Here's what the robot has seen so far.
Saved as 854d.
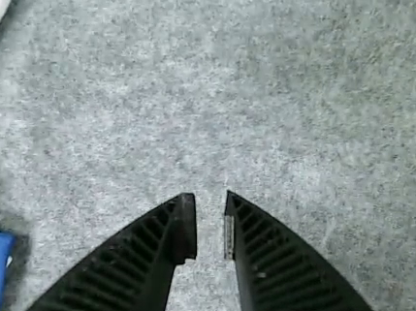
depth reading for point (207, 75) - 17.6 cm
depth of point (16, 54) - 17.4 cm
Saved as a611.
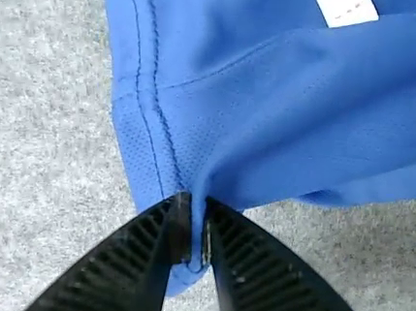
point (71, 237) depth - 21.5 cm
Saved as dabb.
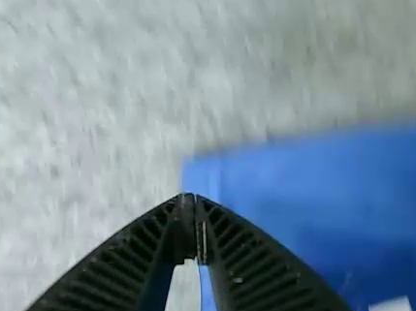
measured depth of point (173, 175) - 17.8 cm
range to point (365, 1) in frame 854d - 16.8 cm
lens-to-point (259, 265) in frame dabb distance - 10.0 cm
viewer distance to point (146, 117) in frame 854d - 18.1 cm
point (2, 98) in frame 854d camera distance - 17.8 cm
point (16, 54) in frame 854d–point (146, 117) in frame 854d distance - 5.7 cm
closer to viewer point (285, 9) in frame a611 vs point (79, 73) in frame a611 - point (285, 9) in frame a611
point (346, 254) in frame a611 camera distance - 21.5 cm
